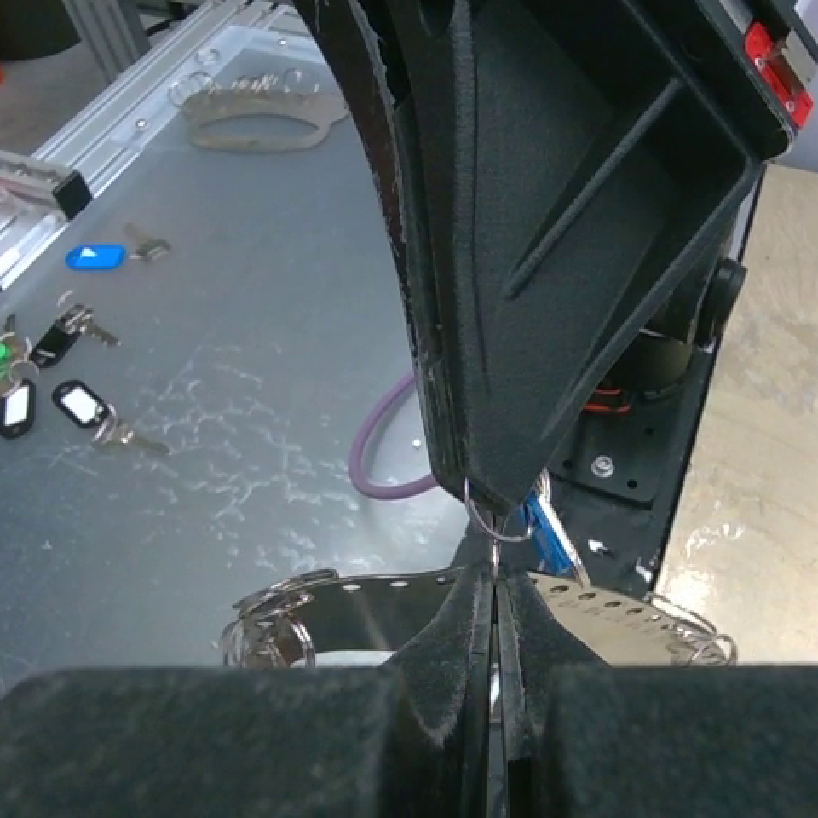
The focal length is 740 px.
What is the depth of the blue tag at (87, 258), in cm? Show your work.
True size ≈ 4.6 cm
Edge pixels: (67, 258), (125, 258)
Size in pixels = 125 - 67 = 58 px
Depth = focal length * true size / size in pixels = 740 * 4.6 / 58 = 58.7 cm
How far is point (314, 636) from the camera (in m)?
0.15
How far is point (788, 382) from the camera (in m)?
0.50
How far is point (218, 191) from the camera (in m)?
0.61
